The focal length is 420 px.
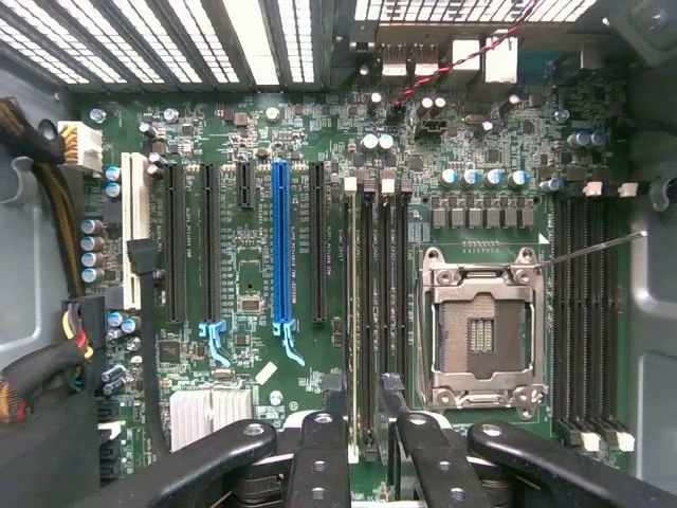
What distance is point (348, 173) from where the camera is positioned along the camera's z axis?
24.4 cm

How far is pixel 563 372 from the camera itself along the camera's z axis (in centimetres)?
24.7

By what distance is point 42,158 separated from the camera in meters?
0.189

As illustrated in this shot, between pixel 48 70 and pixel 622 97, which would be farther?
pixel 622 97

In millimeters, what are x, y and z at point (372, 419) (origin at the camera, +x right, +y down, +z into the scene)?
(21, 94, 244)

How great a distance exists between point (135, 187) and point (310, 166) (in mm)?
97

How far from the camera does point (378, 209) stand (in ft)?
0.796

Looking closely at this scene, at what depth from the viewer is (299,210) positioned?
0.244 meters

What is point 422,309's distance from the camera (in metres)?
0.242

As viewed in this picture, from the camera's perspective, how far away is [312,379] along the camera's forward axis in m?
0.246

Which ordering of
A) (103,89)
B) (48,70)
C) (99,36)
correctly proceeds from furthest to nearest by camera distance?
1. (103,89)
2. (48,70)
3. (99,36)

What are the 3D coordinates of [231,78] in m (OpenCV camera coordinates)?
(-0.057, -0.097, 0.223)

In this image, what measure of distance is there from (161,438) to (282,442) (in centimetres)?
17.8

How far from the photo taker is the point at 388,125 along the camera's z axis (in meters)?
0.244

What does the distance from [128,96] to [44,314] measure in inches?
5.12

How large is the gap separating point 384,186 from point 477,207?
0.197ft

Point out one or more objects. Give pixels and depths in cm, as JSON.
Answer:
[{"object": "CPU socket", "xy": [481, 333], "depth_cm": 24.6}, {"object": "motherboard", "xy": [252, 259], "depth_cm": 24.4}]
